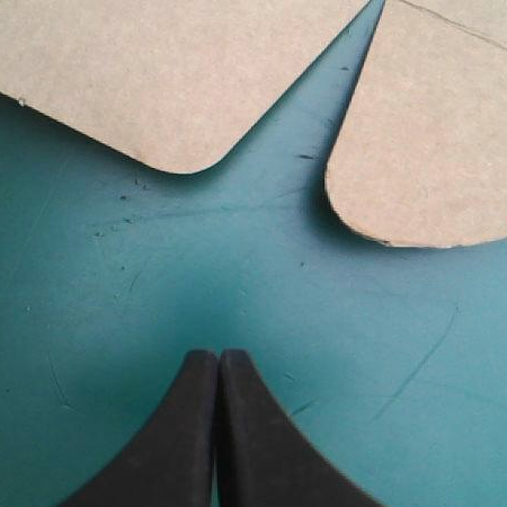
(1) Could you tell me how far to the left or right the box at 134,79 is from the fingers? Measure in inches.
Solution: 1.0 in left, approximately.
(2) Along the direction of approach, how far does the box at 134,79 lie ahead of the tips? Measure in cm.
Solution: It's 8.4 cm.
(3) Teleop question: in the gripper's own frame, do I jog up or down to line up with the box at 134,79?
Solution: It's up in the gripper's frame.
